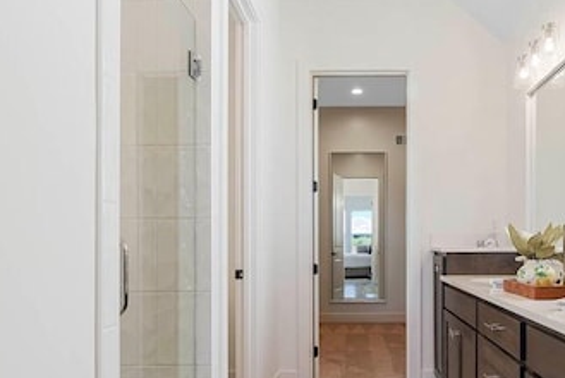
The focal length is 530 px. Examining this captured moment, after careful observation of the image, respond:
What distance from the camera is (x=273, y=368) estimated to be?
136 inches

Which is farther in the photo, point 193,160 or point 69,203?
point 193,160

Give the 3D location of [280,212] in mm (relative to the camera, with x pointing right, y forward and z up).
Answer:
(4, 3647, -165)

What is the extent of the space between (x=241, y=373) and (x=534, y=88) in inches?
93.1

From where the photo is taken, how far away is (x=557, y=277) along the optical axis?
199 centimetres

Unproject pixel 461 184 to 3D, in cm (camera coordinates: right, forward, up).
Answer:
(126, 360, 3)

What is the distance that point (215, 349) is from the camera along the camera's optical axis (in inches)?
81.2

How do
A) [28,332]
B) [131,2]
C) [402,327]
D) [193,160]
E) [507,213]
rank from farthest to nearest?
[402,327], [507,213], [193,160], [131,2], [28,332]

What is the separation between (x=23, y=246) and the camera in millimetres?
907

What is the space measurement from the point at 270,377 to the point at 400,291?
10.9 feet

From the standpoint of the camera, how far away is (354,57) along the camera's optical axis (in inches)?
148

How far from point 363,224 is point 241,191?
3818mm

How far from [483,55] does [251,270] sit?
226 cm

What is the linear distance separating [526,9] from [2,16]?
3.20 m

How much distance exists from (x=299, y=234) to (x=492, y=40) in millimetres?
1944

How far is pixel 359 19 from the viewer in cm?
378

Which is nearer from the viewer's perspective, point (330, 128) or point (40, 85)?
point (40, 85)

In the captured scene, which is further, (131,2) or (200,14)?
(200,14)

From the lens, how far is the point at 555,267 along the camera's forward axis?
2062 mm

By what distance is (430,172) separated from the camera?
11.9 ft

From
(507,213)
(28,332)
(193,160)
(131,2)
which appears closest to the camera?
(28,332)

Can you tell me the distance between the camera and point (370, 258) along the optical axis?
6404 millimetres

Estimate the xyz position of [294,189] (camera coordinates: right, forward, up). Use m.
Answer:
(0.10, 3.72, -0.01)
